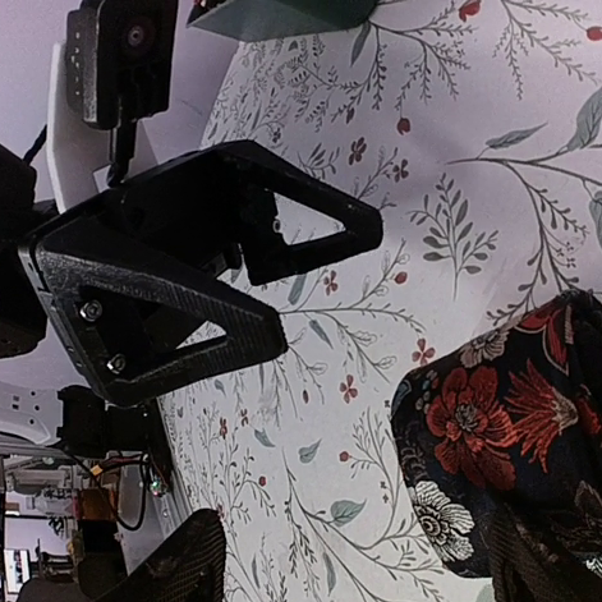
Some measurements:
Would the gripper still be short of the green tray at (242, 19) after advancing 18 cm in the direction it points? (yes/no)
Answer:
yes
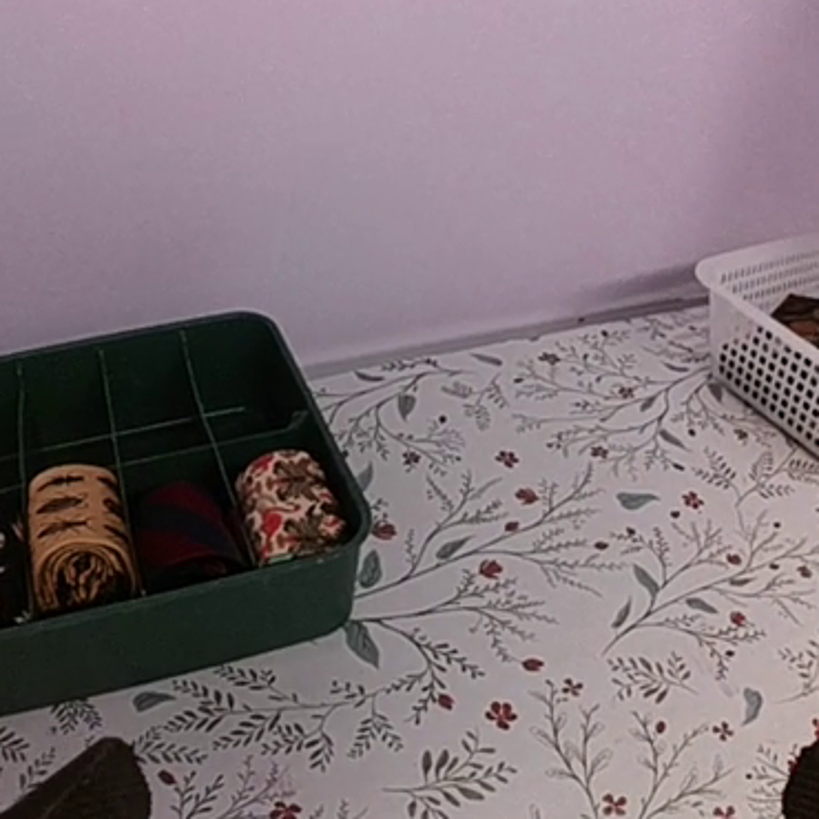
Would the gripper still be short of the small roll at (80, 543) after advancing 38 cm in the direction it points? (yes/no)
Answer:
no
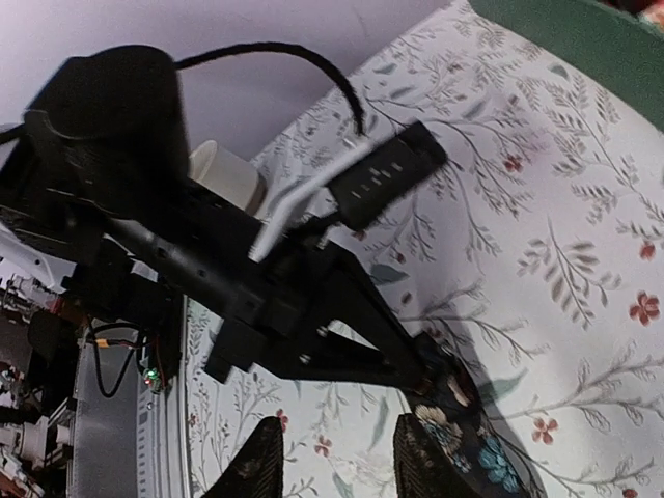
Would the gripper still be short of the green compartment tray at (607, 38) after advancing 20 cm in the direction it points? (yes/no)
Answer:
no
